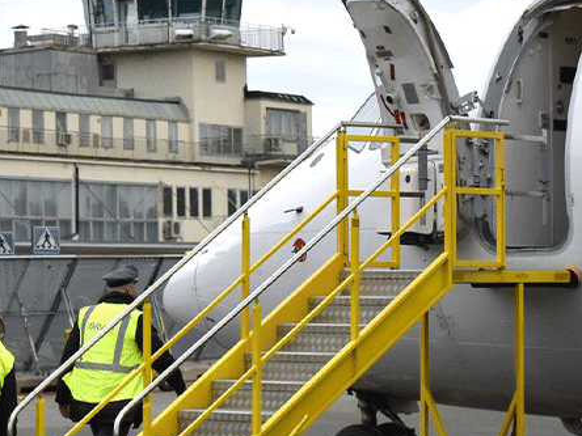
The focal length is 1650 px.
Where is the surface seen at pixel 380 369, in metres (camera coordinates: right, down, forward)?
(0.80, 1.35, 14.67)

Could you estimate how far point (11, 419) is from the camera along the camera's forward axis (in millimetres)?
11870

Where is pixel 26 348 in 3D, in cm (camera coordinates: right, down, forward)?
(-504, 250, 3167)

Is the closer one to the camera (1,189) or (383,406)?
(383,406)

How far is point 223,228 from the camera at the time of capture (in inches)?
575

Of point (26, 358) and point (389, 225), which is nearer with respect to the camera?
point (389, 225)

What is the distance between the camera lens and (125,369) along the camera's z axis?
43.1 feet

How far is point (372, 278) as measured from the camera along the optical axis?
1309 centimetres

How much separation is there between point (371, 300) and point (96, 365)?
227 centimetres

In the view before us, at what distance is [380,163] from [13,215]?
6615 centimetres

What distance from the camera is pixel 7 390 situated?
12.1 metres

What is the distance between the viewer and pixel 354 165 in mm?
14465

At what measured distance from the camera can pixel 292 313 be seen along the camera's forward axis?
520 inches

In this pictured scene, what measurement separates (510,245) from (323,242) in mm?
1759

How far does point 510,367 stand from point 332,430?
33.1 feet

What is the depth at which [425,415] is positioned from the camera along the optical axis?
44.5 ft

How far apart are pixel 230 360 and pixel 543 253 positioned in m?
2.61

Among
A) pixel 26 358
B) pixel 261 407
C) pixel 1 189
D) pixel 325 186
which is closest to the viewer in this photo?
pixel 261 407

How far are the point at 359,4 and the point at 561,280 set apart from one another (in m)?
2.72

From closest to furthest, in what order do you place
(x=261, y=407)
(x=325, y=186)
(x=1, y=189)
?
(x=261, y=407), (x=325, y=186), (x=1, y=189)

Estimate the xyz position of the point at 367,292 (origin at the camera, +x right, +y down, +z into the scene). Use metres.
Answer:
(0.61, 0.59, 13.06)

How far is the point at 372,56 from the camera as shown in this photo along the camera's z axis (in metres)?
13.6

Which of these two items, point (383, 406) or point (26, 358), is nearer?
point (383, 406)
